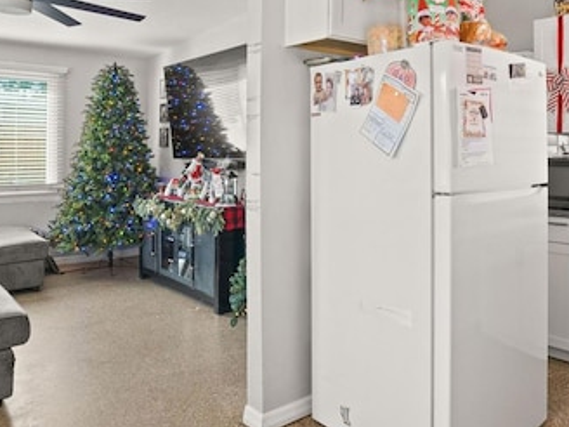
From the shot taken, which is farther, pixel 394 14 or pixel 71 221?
pixel 71 221

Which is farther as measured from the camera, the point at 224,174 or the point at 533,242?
the point at 224,174

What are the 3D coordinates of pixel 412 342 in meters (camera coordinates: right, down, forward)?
(0.47, 0.47, 2.03)

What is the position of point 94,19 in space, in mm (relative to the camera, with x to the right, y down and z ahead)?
(-1649, -1727, 5099)

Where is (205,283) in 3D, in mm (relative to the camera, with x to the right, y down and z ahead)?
(-610, 556, 4758)

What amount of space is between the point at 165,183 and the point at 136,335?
100 inches

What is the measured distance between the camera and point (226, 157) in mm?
5278

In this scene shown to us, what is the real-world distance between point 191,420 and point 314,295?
0.83m

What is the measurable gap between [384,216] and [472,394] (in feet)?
2.36

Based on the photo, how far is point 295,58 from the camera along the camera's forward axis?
2.52 metres

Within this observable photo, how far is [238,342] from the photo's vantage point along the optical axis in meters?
3.79

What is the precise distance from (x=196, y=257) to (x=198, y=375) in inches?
67.7

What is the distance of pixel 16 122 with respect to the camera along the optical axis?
632 cm

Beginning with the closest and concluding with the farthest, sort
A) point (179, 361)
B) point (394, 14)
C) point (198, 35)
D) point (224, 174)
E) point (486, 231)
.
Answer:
point (486, 231), point (394, 14), point (179, 361), point (224, 174), point (198, 35)

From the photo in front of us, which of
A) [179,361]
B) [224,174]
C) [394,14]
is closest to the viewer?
[394,14]

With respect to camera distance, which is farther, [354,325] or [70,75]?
[70,75]

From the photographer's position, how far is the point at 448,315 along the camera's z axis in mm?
1885

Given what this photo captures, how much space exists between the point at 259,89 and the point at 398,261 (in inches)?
39.0

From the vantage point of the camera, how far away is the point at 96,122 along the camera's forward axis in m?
5.88

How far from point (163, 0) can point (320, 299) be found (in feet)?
10.5

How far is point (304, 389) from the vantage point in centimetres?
271

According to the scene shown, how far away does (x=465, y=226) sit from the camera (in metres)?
1.89

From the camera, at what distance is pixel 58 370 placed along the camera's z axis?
350cm
